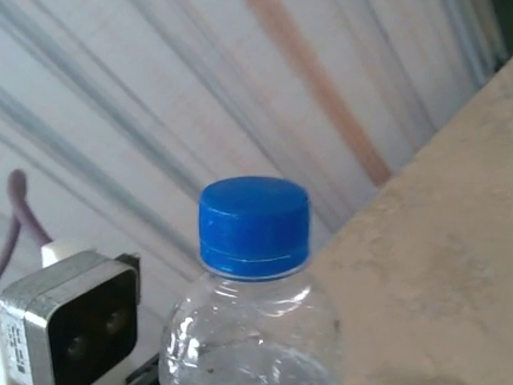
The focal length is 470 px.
1. If you rotated this photo by 180 degrees, would the blue-capped bottle at [250, 353] be the higher of the two, compared with the blue cap at [254, 215]? Answer in JSON.
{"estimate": "yes"}
2. A graduated filter darkens the photo progressively toward its top edge. Which of the blue-capped bottle at [250, 353] or the blue cap at [254, 215] gets darkened more? Answer in JSON.
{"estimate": "the blue cap"}
